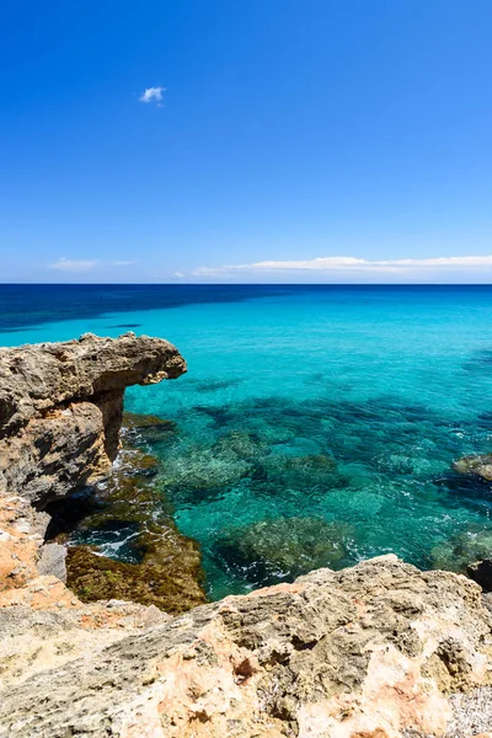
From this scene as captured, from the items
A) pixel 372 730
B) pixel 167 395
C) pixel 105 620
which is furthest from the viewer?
pixel 167 395

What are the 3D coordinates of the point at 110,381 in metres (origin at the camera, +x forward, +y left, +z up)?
(15.74, 5.16, -0.49)

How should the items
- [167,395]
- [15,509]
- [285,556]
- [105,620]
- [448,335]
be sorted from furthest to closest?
[448,335] > [167,395] > [285,556] > [15,509] > [105,620]

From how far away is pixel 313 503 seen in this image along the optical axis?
1641 centimetres

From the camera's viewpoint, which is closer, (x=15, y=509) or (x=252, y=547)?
(x=15, y=509)

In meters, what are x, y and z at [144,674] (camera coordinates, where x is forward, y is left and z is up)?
(4.30, 1.05, -3.17)

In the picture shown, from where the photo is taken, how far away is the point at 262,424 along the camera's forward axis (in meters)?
24.7

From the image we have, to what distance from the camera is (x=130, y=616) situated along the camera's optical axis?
26.8ft

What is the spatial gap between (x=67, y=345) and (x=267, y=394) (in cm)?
1849

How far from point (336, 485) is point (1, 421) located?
1285cm

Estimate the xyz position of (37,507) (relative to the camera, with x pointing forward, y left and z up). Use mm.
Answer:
(13688, 6883, -4569)

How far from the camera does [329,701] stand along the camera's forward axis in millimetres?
4223

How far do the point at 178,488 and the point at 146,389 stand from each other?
16355 mm

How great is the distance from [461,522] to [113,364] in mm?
13955

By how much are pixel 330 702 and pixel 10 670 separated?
446cm

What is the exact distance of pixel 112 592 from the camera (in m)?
11.5

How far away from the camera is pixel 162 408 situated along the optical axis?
1101 inches

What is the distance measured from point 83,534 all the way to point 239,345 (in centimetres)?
4003

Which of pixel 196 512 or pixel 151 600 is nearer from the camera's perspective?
pixel 151 600

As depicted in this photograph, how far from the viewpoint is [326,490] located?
17.4 m

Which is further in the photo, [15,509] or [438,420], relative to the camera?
[438,420]

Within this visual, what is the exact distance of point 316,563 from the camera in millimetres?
13141

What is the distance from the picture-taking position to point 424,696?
429 cm
